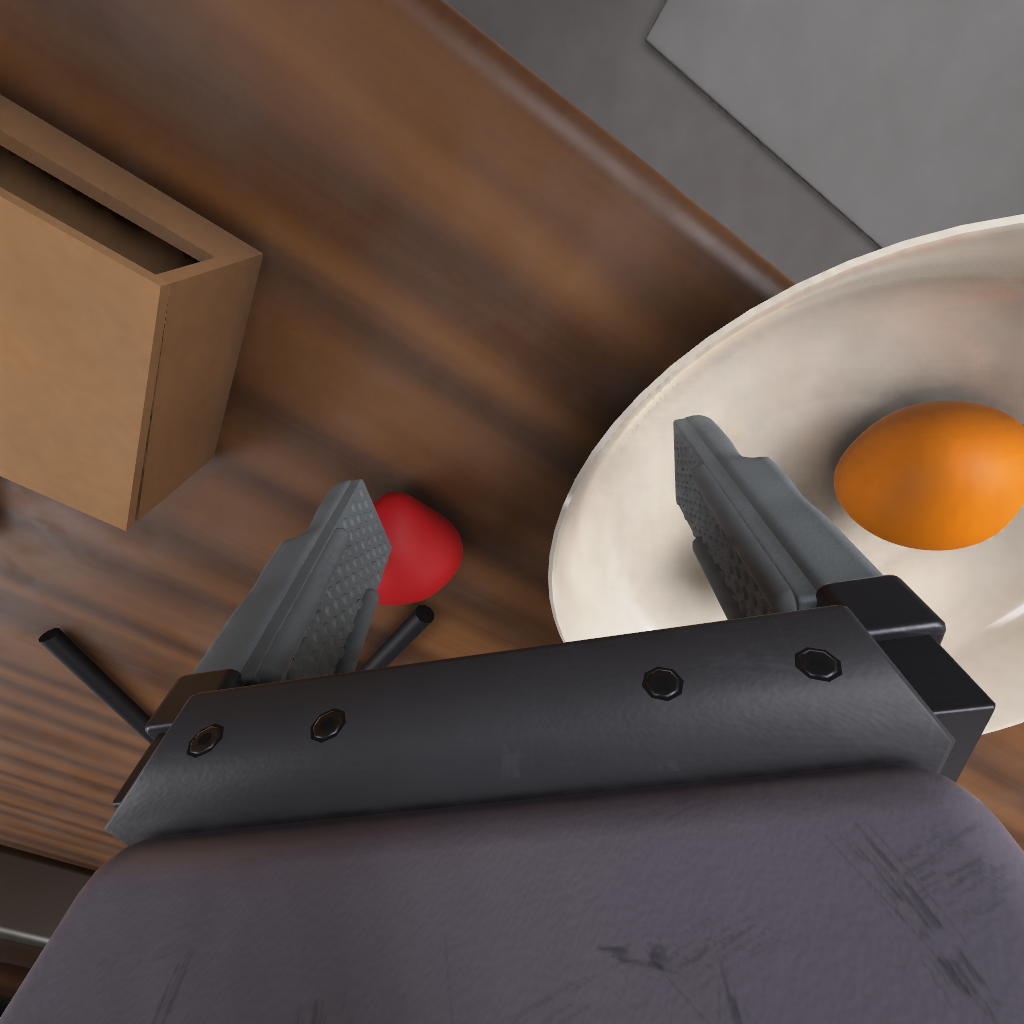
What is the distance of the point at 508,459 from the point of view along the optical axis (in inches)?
8.39

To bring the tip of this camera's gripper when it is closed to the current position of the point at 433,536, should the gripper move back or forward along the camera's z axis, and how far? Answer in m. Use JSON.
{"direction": "forward", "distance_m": 0.055}

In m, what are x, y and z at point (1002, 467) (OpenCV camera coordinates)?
(0.143, -0.013, 0.141)

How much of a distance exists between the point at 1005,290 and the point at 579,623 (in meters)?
0.17

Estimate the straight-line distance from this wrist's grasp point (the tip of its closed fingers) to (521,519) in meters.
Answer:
0.08

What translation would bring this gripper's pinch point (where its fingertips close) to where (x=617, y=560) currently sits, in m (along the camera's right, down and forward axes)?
(0.044, 0.029, 0.064)

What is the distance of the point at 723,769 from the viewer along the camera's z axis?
1.96 inches

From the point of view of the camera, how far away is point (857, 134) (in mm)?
720

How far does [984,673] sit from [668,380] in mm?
207

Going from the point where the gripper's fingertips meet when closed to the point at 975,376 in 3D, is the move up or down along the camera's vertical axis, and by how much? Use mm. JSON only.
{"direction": "up", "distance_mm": 38}

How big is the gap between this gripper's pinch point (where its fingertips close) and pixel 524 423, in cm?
5.7

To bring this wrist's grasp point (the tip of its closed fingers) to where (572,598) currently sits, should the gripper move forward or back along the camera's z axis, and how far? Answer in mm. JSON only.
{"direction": "forward", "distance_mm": 43}

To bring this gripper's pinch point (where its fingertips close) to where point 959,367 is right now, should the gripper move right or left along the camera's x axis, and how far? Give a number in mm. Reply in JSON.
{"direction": "right", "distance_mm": 146}

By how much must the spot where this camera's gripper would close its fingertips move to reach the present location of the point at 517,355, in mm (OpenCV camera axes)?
(-1, -52, 32)

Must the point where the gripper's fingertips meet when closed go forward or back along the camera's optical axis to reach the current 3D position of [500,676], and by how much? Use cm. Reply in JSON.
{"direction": "back", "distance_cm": 8.9}

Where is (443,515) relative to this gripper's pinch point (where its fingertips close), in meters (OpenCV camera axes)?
(-0.036, 0.009, 0.082)

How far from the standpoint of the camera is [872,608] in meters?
0.07

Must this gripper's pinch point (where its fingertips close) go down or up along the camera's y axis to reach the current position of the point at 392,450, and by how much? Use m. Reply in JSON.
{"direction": "up", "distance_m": 0.020}

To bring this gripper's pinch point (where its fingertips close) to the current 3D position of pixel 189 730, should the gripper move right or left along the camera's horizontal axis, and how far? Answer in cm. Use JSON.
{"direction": "left", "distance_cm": 4.8}

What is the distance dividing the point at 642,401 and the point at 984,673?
0.684 feet
